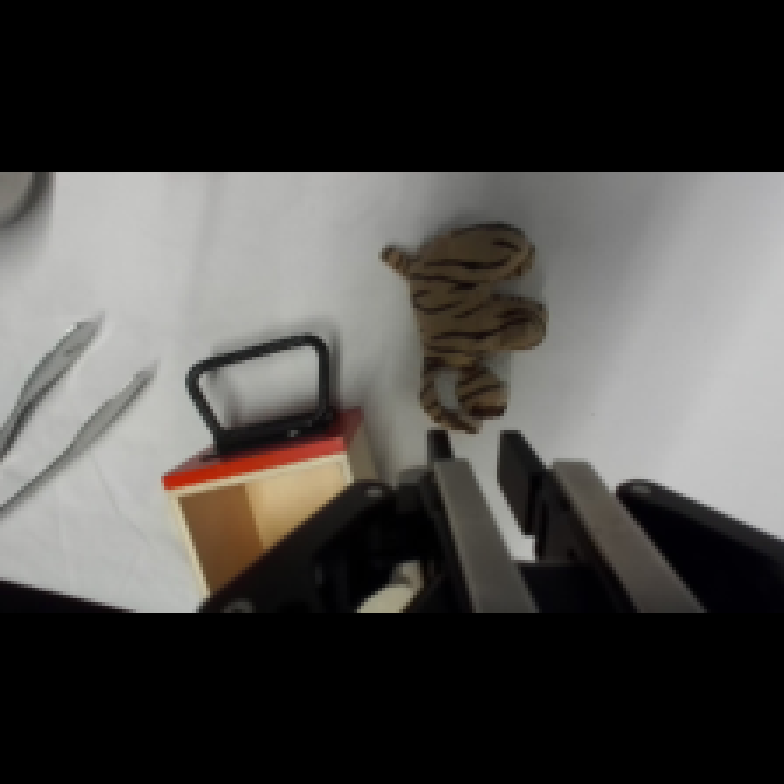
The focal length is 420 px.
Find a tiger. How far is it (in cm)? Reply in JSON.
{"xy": [470, 316], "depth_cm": 25.1}
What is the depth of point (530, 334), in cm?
24.4
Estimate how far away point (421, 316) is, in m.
0.267
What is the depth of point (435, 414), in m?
0.284
